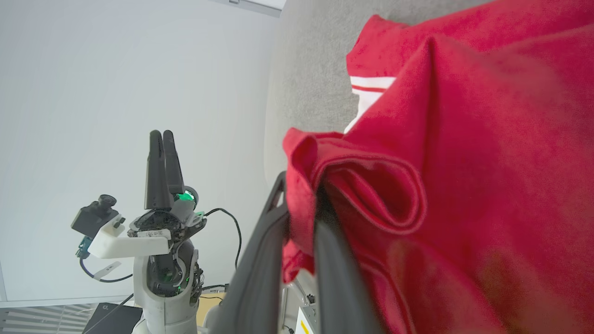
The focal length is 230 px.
### What is the distance between the camera and pixel x=287, y=26? Roughly is fine. Don't use digits.
forty-eight centimetres

### For the log: distance between pixel x=164, y=257 and pixel x=209, y=137? Roughly is fine. Don't use digits.
fifty-three centimetres

### What distance is pixel x=158, y=228 from the camera at? Roughly is fine. Don't use digits.
twenty-three centimetres

### hey which is further back, pixel x=132, y=68 or pixel x=164, y=234
pixel x=132, y=68

### How far into the scene is pixel x=164, y=257, counting from the camera? Roughly is fine. Don't use digits.
twenty-five centimetres

### Find the depth of pixel x=209, y=137. Roughly is fine. Don't use digits.
seventy-three centimetres

### How far is pixel x=132, y=68 located from pixel x=287, y=26? Roughly is fine. Don't use digits.
forty-six centimetres

